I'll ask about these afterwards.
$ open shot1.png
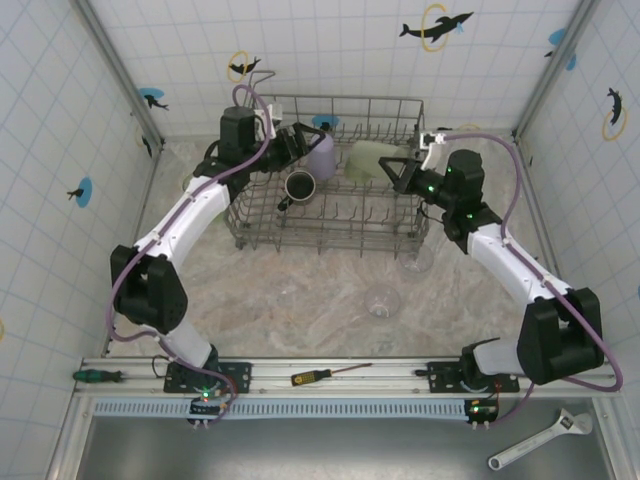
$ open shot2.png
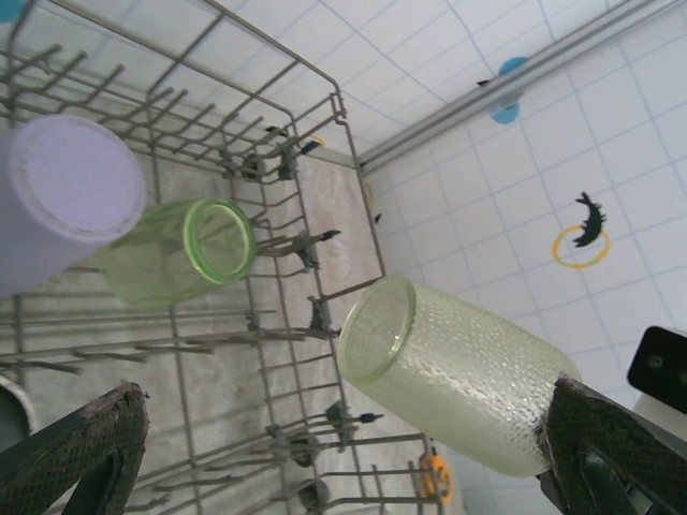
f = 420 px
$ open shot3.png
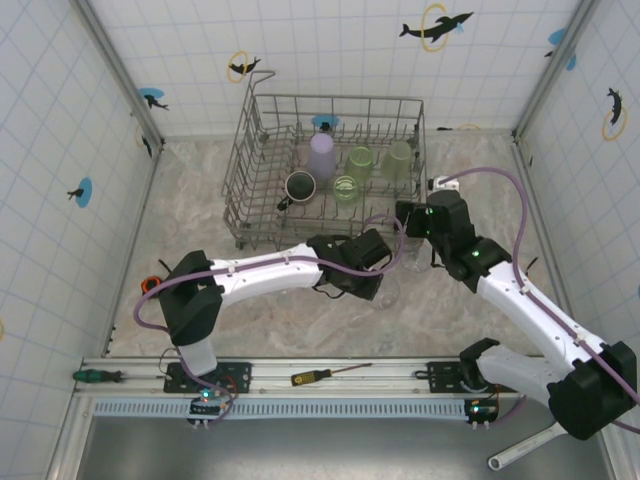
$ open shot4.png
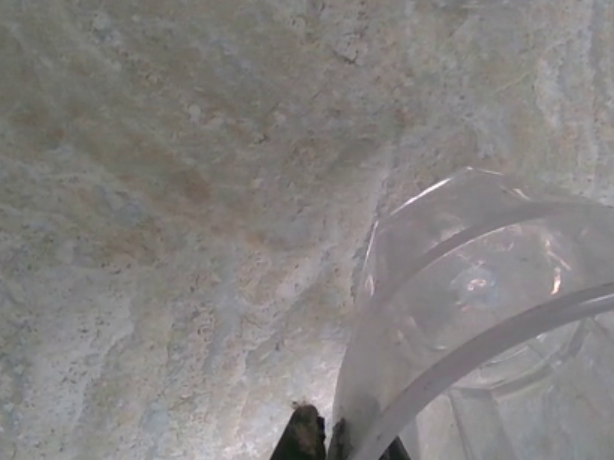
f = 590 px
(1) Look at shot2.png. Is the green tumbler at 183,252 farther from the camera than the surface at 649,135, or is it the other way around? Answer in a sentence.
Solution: The surface at 649,135 is the more distant one.
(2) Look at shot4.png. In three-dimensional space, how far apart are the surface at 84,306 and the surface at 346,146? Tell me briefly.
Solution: Around 3.5 in.
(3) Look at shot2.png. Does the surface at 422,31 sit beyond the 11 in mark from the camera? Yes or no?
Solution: yes
